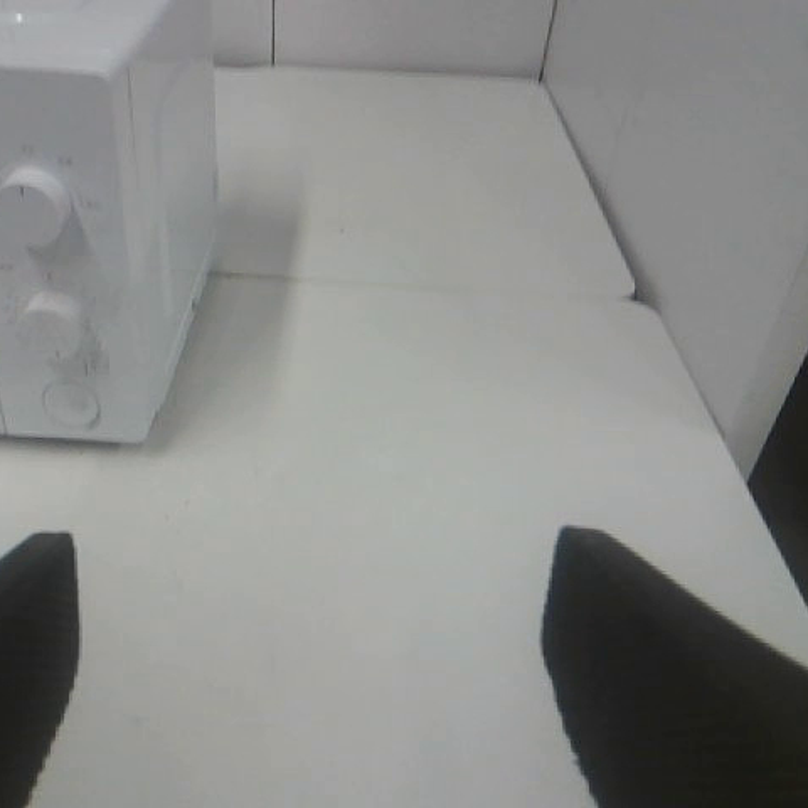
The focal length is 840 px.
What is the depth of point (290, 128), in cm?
106.3
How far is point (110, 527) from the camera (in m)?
0.519
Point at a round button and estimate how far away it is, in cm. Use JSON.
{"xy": [69, 403], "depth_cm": 53.5}
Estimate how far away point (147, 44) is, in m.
0.479
